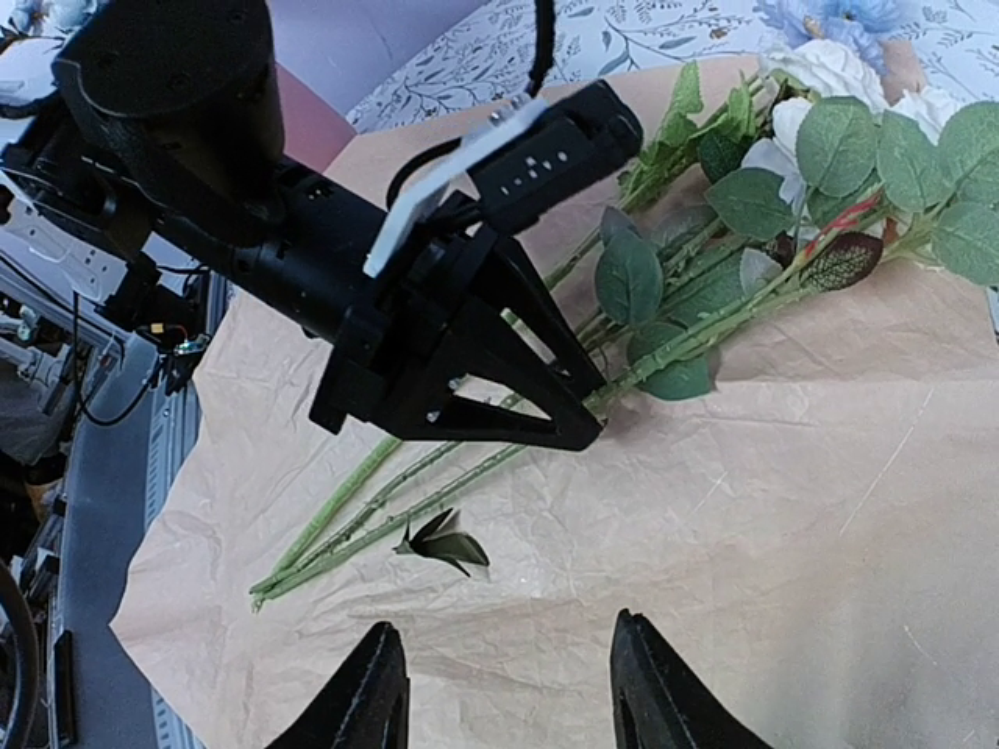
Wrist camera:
Q1. Is 'go left' good advice for getting the gripper to the green leaf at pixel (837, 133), judging by the camera view?
A1. No.

Q2. Which half of the picture (left or right) would you mask so that the part of the paper at pixel (796, 518) stays visible?
A2. Left.

Q3. Hand placement for shoving the green leaf toward the gripper: right or left side of it, from the camera's view?
A3. Right.

